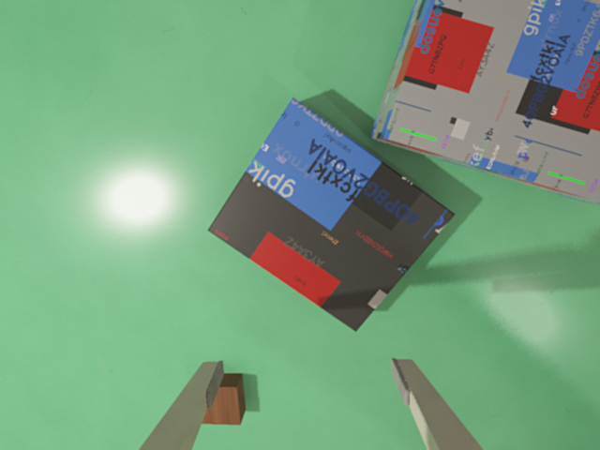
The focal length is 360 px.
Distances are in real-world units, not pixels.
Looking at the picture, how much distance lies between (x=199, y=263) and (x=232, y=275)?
2.4 centimetres

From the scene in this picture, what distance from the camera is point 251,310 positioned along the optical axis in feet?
0.79

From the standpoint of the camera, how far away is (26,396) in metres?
0.28

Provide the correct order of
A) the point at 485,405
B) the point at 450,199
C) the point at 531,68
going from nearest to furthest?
the point at 531,68, the point at 450,199, the point at 485,405

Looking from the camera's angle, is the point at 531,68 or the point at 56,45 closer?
the point at 531,68

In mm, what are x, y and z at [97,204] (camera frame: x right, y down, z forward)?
(-133, -13, 235)

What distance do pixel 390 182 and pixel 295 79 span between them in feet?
0.27

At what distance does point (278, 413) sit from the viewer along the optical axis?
259mm

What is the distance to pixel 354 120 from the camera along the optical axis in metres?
0.21

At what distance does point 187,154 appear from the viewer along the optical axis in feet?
0.73

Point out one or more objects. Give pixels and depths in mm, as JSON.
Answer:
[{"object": "box", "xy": [328, 217], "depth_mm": 195}, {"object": "block", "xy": [228, 402], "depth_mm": 243}]

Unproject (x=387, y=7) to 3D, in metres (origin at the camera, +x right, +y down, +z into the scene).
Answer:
(0.047, -0.117, 0.193)

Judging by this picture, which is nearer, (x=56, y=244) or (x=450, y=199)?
(x=450, y=199)

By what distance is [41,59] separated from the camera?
216 mm

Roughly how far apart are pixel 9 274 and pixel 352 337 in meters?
0.24

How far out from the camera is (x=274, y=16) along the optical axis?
199 millimetres

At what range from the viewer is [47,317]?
10.18 inches

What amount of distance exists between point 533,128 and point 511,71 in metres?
0.02
